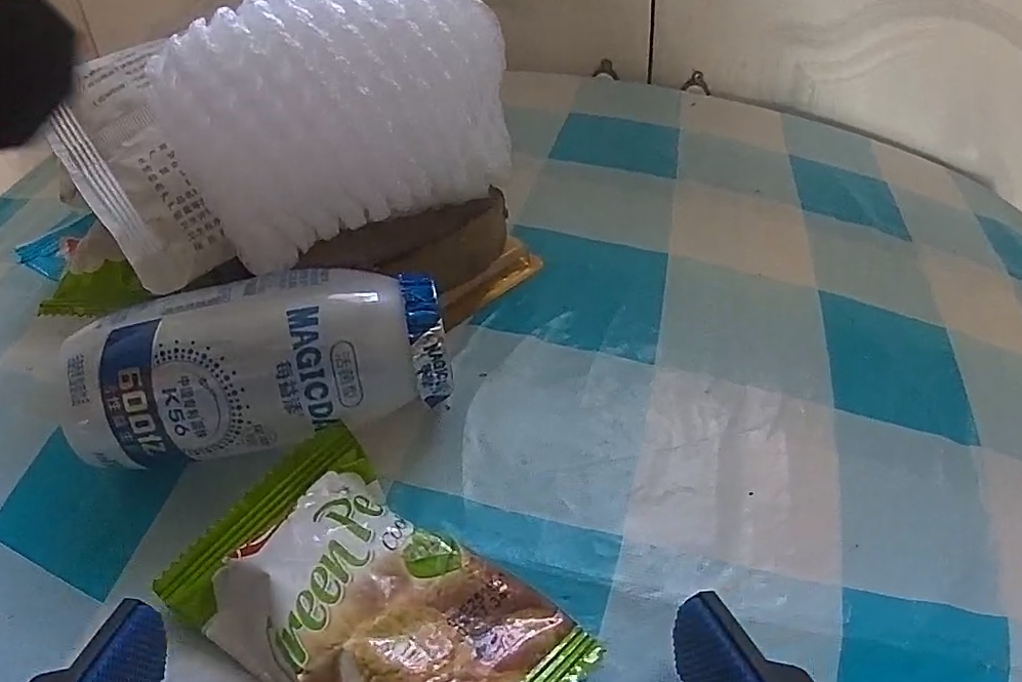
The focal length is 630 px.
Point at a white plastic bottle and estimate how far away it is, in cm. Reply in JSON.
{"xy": [246, 365], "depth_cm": 13.2}
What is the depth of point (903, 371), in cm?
15.8
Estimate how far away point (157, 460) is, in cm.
14.3
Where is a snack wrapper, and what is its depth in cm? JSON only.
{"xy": [411, 662], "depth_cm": 10.5}
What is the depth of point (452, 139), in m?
0.14
